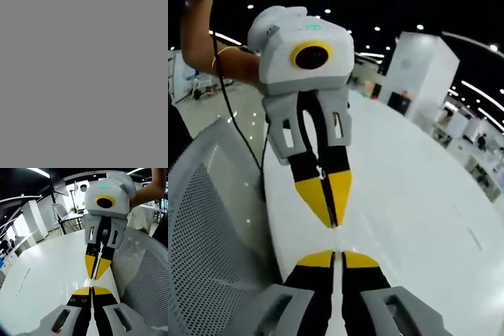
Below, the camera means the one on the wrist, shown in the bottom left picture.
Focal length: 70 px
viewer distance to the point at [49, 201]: 135.3 in
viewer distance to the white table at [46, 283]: 11.6 in
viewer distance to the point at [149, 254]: 5.1 in
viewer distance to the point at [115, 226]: 4.5 in
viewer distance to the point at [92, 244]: 5.4 in
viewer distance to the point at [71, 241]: 19.6 in
